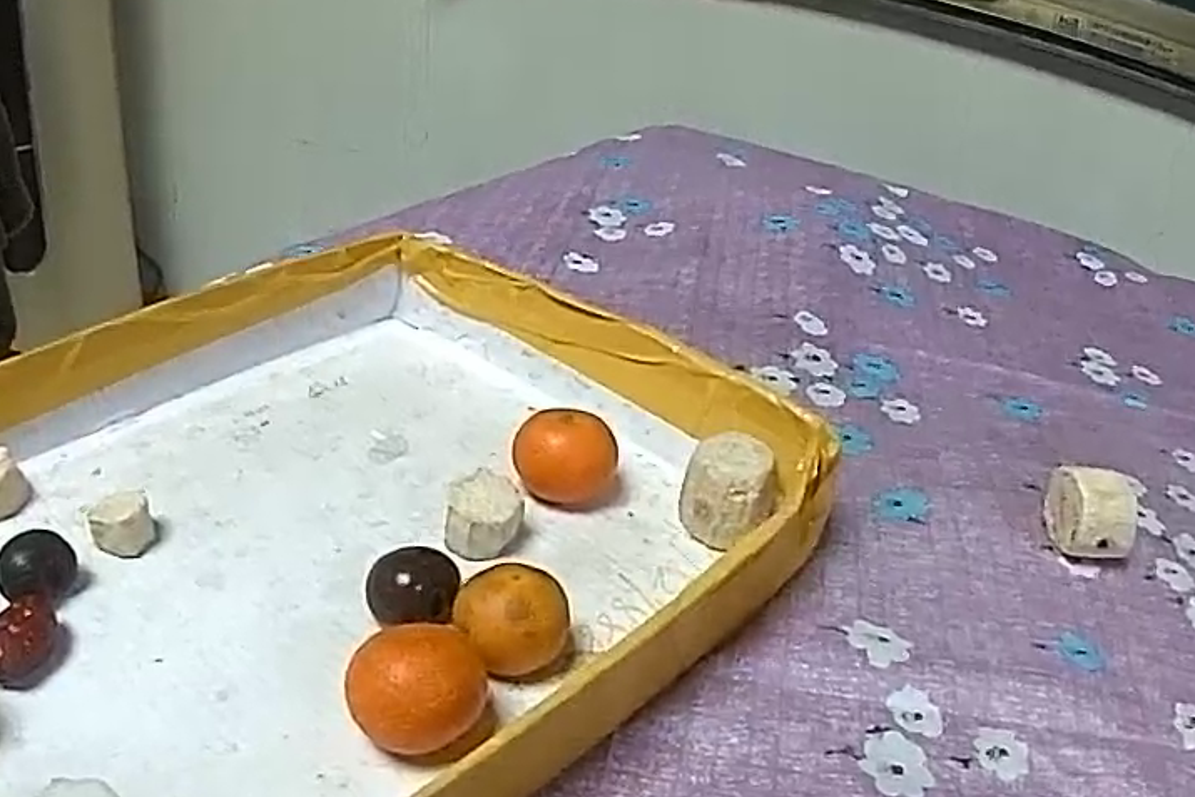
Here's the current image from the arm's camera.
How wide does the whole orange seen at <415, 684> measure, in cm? About 3.4 centimeters
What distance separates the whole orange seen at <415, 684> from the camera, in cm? About 24.1 centimeters
